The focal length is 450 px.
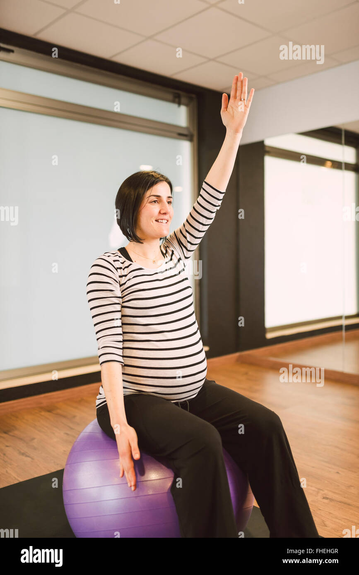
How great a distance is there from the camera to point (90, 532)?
1406 mm

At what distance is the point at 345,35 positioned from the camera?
308cm

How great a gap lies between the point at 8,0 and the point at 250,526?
9.71 feet

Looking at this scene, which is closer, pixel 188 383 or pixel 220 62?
pixel 188 383

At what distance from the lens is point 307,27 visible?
300cm

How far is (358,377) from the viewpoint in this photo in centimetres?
366

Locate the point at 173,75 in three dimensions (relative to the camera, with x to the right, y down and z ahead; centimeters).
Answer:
(-5, -179, 381)

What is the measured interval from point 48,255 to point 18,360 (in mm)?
768

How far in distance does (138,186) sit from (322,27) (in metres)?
2.26

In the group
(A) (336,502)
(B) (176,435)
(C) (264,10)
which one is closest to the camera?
(B) (176,435)

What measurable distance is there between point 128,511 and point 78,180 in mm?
2607

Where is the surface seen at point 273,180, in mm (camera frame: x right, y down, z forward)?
(907, -1041, 4395)

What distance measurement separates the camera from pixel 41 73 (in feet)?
10.5

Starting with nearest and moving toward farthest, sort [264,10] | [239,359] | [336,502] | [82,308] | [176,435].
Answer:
1. [176,435]
2. [336,502]
3. [264,10]
4. [82,308]
5. [239,359]

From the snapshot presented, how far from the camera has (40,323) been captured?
326cm

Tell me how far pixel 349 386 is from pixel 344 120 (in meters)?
2.14

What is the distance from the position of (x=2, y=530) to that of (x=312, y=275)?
3170 mm

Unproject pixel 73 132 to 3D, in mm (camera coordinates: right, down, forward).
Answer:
(-781, -1151, 3355)

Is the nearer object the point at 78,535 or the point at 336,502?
the point at 78,535

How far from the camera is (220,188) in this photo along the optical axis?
5.52 feet

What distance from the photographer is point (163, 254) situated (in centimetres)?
170

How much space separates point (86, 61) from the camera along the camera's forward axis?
335 centimetres

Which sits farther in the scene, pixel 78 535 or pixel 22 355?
pixel 22 355
